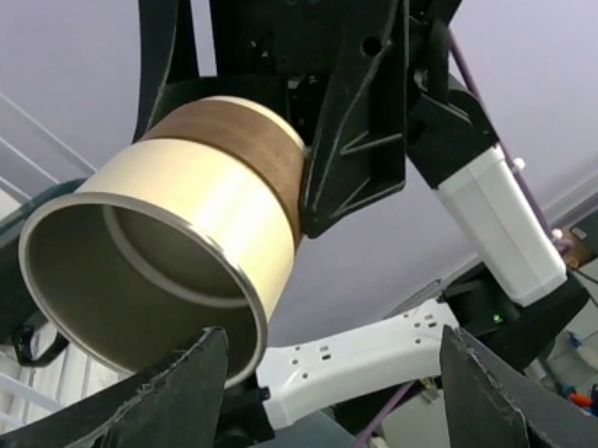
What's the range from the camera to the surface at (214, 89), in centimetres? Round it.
28 centimetres
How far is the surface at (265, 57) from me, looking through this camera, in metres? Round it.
0.28 metres
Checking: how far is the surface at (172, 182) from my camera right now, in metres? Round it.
0.16 metres
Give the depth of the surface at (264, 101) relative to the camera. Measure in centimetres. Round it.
27 centimetres
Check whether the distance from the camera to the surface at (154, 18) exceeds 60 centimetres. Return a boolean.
False
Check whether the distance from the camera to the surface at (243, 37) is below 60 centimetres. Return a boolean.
True
